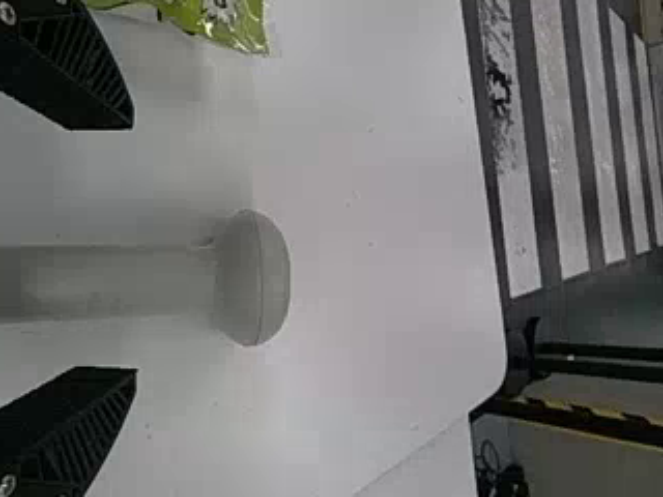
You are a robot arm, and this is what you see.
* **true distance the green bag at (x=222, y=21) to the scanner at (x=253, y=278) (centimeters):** 14.2
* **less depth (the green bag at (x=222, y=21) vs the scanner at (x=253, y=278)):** scanner
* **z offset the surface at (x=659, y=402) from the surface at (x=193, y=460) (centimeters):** 172.7
